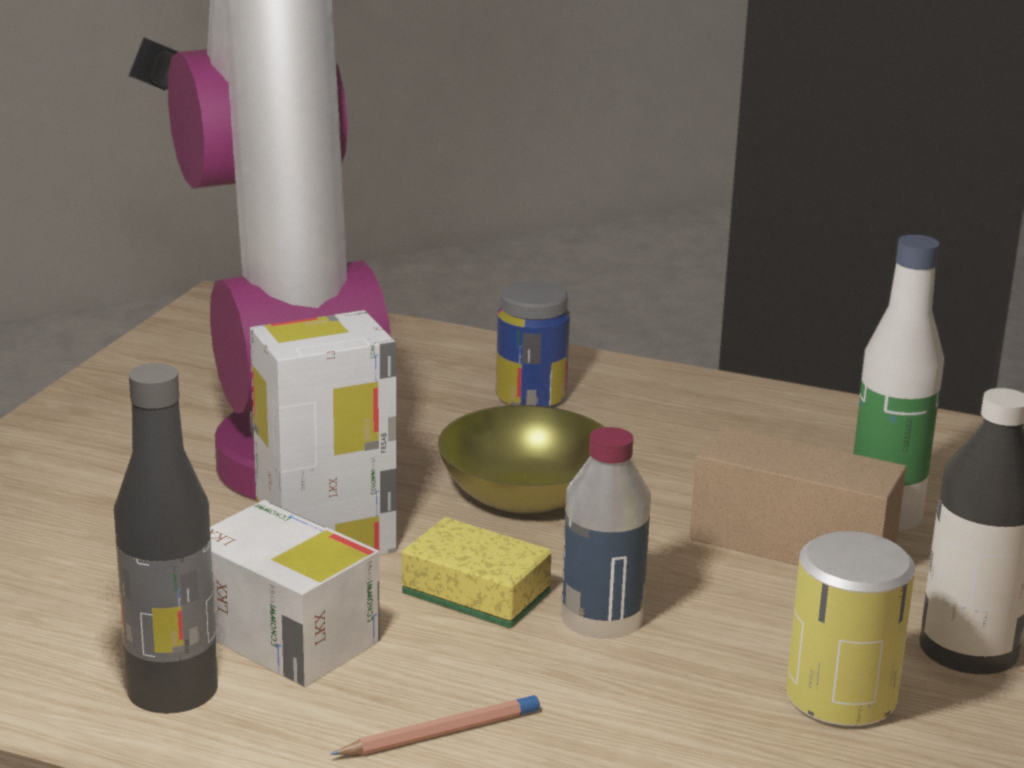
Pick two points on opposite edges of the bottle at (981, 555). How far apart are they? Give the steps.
Real size ≈ 20.1 cm
Edge pixels: (966, 672), (1004, 389)
Size in the image = √((1004 - 966)² + (672 - 389)²) = 286 px
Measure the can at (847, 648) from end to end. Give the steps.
Real size ≈ 12.7 cm
Edge pixels: (839, 725), (860, 532)
Size in the image = √((860 - 839)² + (725 - 532)²) = 194 px
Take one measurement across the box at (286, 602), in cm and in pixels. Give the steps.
Real size ≈ 10.3 cm
Edge pixels: (259, 663), (321, 525)
Size in the image = √((321 - 259)² + (663 - 525)²) = 151 px
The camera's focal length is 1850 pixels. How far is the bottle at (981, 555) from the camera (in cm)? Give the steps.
Depth = focal length · real size / size in the image = 1850 · 20.1 / 286 = 130.0 cm
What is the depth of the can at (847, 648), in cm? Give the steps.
Depth = focal length · real size / size in the image = 1850 · 12.7 / 194 = 121.1 cm
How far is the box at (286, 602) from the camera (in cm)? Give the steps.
Depth = focal length · real size / size in the image = 1850 · 10.3 / 151 = 126.2 cm
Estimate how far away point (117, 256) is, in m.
4.03
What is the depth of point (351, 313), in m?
1.38
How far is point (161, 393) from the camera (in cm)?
113.2
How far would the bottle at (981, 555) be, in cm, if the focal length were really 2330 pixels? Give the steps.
Depth = focal length · real size / size in the image = 2330 · 20.1 / 286 = 163.8 cm
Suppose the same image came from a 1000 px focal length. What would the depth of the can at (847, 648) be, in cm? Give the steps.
Depth = focal length · real size / size in the image = 1000 · 12.7 / 194 = 65.5 cm
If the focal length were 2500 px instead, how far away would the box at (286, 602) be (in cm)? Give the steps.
Depth = focal length · real size / size in the image = 2500 · 10.3 / 151 = 170.5 cm
